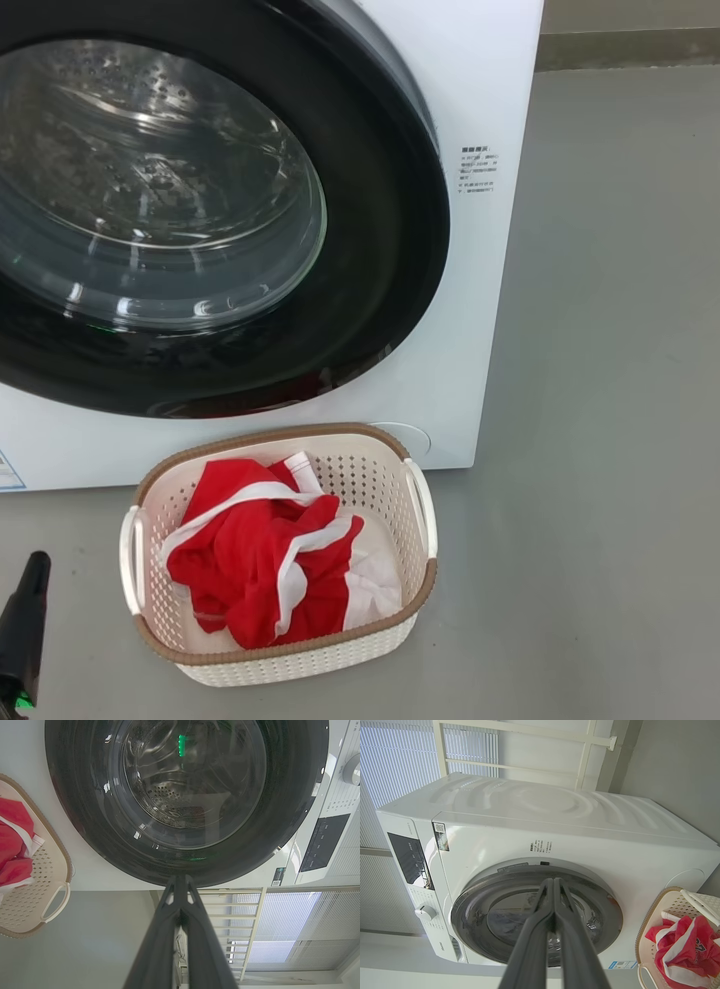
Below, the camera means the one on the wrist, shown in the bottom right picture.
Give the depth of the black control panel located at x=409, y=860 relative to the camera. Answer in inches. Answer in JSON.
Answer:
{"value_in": 17.8}
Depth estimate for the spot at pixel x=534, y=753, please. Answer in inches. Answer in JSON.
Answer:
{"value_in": 47.2}
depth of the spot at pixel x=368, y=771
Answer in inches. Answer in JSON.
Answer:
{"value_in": 46.3}
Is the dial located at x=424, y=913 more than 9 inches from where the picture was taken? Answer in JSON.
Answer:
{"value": true}
